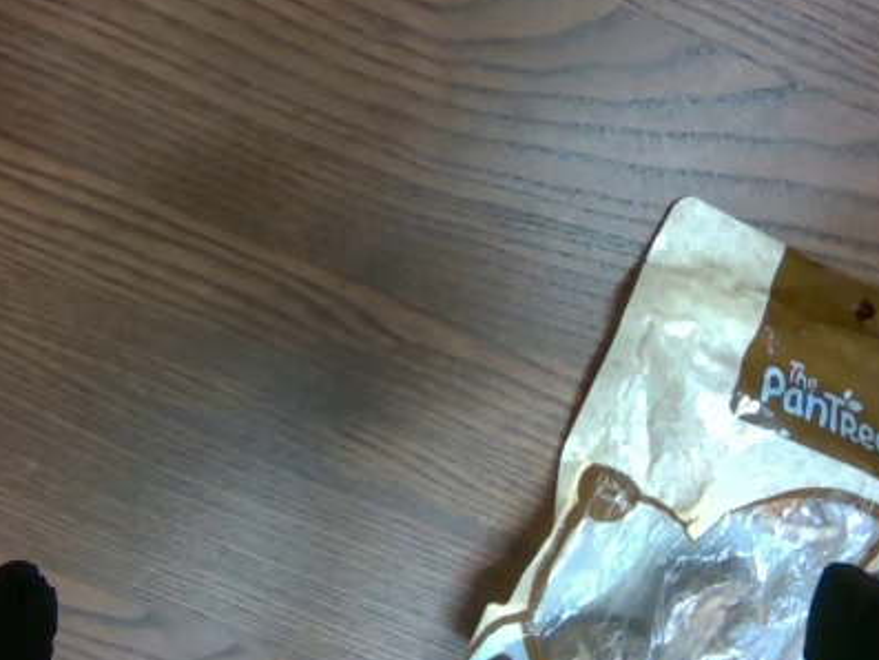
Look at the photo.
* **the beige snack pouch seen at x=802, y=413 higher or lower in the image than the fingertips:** higher
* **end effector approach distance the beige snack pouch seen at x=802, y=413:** 139 mm
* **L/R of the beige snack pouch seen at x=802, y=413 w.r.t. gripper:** right
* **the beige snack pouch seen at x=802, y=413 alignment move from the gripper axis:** right: 130 mm; down: 54 mm
